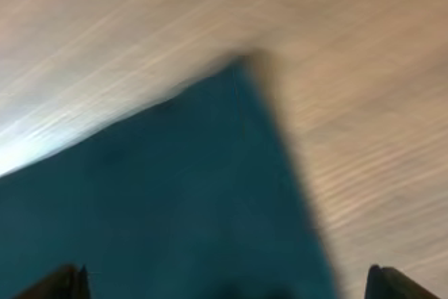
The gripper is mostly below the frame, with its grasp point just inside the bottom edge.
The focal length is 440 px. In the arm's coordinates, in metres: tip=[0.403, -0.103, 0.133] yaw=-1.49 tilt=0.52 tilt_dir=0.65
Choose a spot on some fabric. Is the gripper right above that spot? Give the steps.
Fabric: pixel (164, 204)
Spot straight below the gripper: (308, 191)
Offset right in the image: about -0.083 m
Offset up in the image: about -0.012 m
Image right, in the arm's axes = (cos(yaw), sin(yaw)) = (cos(-1.49), sin(-1.49)) = (0.081, -0.997)
Image up, in the arm's axes = (-sin(yaw), cos(yaw)) = (0.997, 0.081)
Move = offset right * image right + offset up * image up = -0.083 * (0.081, -0.997) + (-0.012) * (0.997, 0.081) = (-0.019, 0.082) m
New position = tip + move = (0.403, -0.103) + (-0.019, 0.082) = (0.384, -0.021) m
Distance to move = sqrt((-0.019)^2 + 0.082^2) = 0.084 m
Lined up (within 0.02 m)? 0.084 >= 0.02, so no
